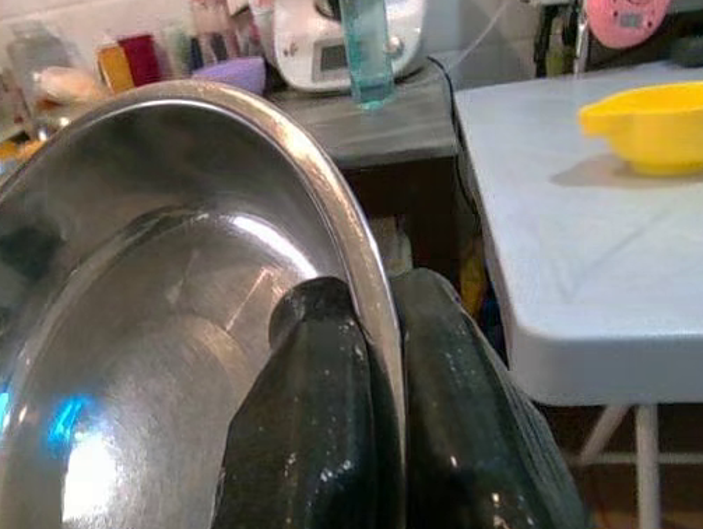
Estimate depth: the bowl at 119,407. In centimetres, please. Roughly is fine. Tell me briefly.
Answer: About 15 cm.
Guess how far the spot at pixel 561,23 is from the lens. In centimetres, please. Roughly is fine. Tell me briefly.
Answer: I'd say 100 cm.
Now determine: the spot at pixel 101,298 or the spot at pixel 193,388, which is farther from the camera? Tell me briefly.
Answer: The spot at pixel 101,298 is deeper.
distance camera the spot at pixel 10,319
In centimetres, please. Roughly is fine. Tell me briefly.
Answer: Close to 17 cm.
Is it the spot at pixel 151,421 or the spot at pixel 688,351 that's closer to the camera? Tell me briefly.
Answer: the spot at pixel 151,421
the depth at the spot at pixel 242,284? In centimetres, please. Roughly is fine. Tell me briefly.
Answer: That's 14 cm.
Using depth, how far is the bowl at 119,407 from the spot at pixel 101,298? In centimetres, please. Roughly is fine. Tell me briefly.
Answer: About 3 cm apart.
